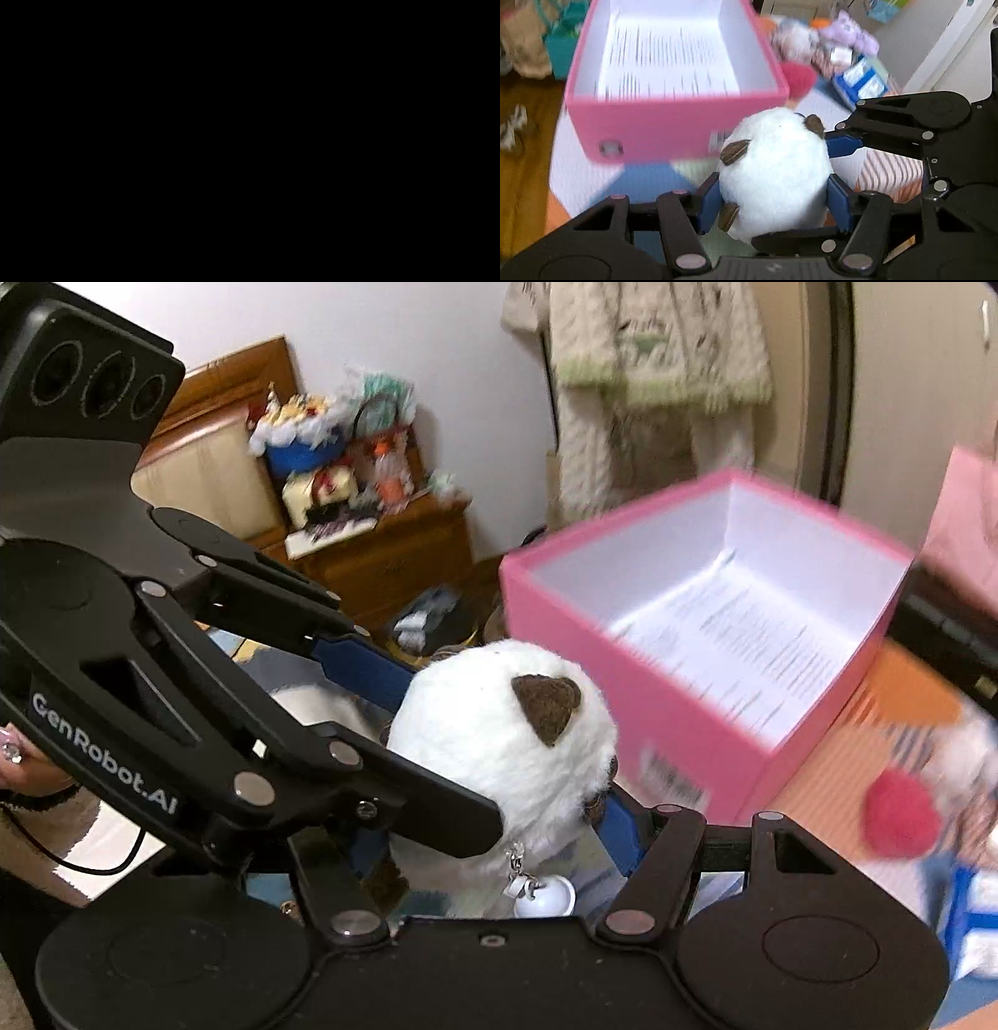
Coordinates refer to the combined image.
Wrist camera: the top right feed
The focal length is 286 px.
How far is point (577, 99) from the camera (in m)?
0.191
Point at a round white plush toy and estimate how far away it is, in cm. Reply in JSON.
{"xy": [776, 171], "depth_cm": 13.7}
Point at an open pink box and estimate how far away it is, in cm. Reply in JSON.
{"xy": [678, 106], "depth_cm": 23.0}
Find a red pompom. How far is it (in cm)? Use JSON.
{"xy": [798, 75], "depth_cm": 41.1}
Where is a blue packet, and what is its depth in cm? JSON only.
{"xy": [860, 79], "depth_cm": 45.3}
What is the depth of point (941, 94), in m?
0.177
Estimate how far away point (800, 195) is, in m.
0.137
